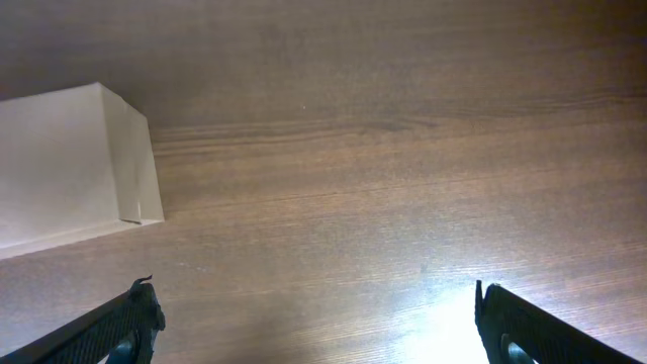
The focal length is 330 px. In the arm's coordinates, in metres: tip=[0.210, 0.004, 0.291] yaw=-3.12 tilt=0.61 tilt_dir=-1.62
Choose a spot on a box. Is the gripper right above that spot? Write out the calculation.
Box: pixel (79, 190)
Where the gripper would land: (307, 254)
Error right in the picture ≈ -0.208 m
Error up in the picture ≈ 0.058 m
Picture right, in the arm's axes = (cos(yaw), sin(yaw)) = (cos(-3.12), sin(-3.12)) = (-1.000, -0.022)
Picture up, in the arm's axes = (-sin(yaw), cos(yaw)) = (0.022, -1.000)
Move = error right · picture right + error up · picture up = -0.208 · (-1.000, -0.022) + 0.058 · (0.022, -1.000) = (0.209, -0.053) m
New position = tip + move = (0.210, 0.004) + (0.209, -0.053) = (0.419, -0.049) m
Length of the move = √(0.209² + (-0.053)²) = 0.216 m
Lined up (within 0.02 m)? 0.216 ≥ 0.02, so no
